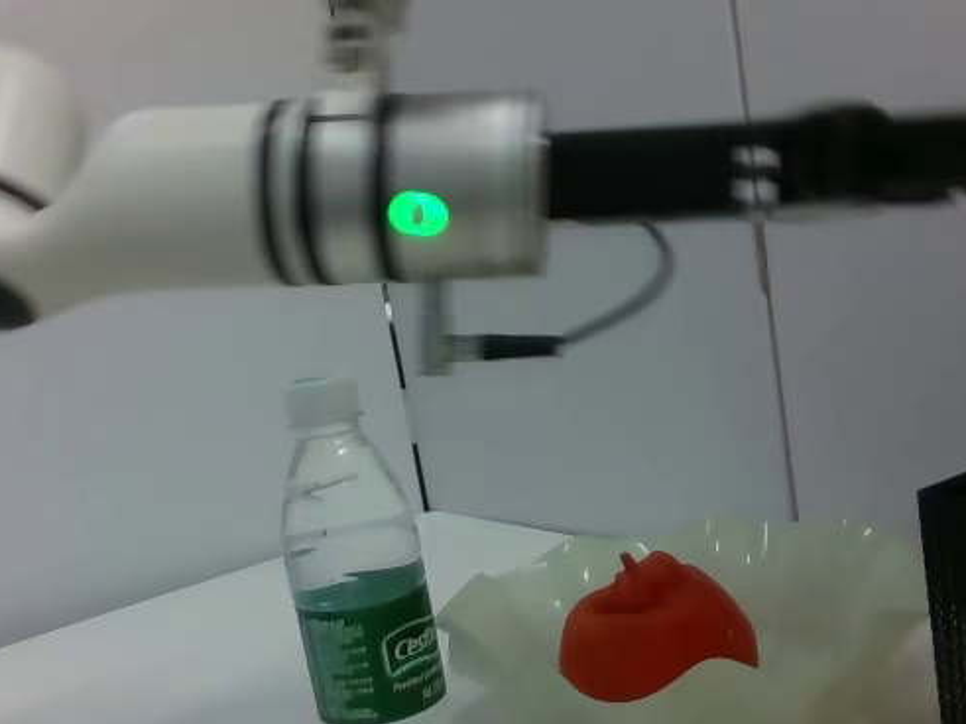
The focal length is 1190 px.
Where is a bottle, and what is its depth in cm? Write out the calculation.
Position in the image: (349, 530)
Opposite edges: (291, 591), (422, 565)
Apparent span = √((422 - 291)² + (591 - 565)²) = 134 px
Real span ≈ 5.8 cm
Depth = focal length × real span / apparent span = 1190 × 5.8 / 134 = 51.5 cm
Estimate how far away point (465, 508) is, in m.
0.983
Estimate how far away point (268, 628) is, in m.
0.784
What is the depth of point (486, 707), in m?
0.584
